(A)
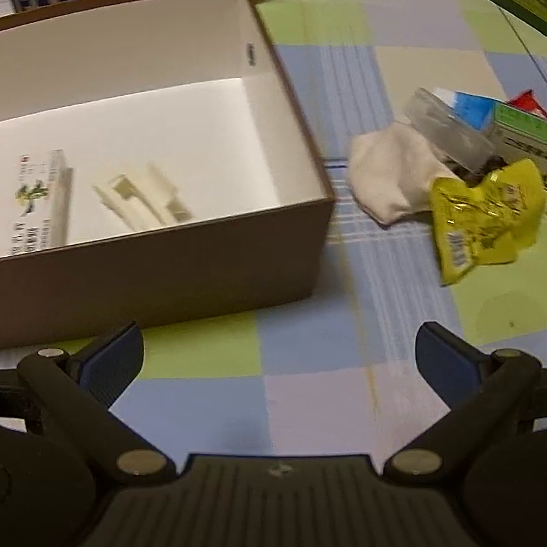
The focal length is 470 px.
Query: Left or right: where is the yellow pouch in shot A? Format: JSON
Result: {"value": "right"}
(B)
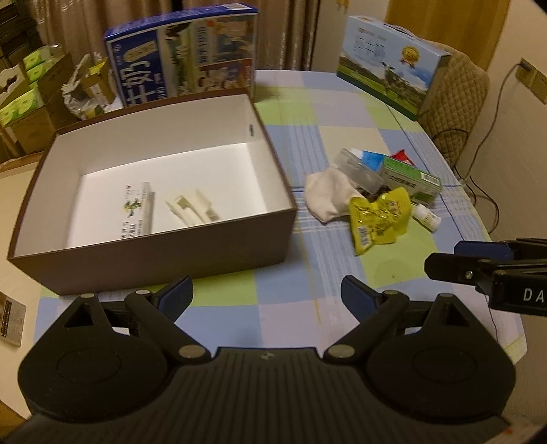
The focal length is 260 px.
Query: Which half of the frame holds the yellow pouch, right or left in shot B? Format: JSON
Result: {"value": "right"}
